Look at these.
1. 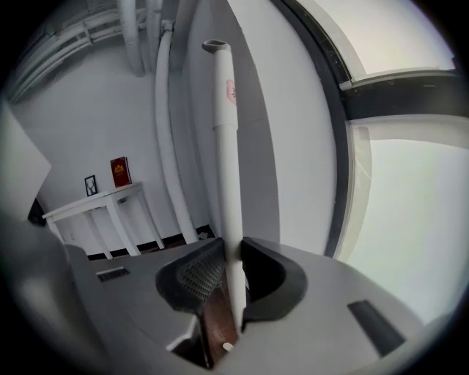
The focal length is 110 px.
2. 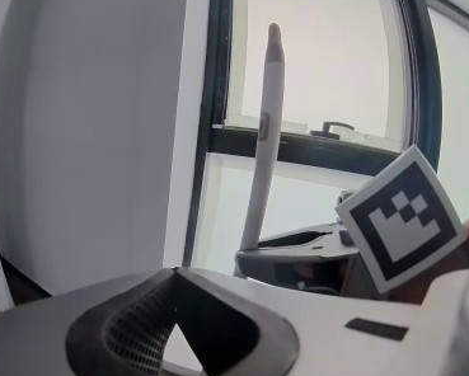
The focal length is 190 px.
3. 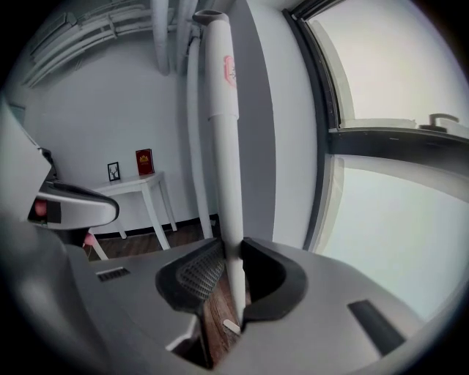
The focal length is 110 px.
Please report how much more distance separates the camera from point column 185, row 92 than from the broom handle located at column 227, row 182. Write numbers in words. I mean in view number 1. Eighty centimetres
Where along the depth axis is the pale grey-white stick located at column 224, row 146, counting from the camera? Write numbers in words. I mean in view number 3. Nine centimetres
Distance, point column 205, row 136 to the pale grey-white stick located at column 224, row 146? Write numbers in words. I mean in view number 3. One hundred twenty-five centimetres
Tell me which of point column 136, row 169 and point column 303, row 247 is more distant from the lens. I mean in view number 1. Point column 136, row 169
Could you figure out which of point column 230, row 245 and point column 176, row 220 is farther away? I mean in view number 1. Point column 176, row 220
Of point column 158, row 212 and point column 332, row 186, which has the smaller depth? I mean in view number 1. Point column 332, row 186
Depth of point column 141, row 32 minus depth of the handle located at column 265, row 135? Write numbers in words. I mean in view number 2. Sixteen centimetres
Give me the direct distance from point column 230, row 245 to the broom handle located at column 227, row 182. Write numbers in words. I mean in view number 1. Six centimetres
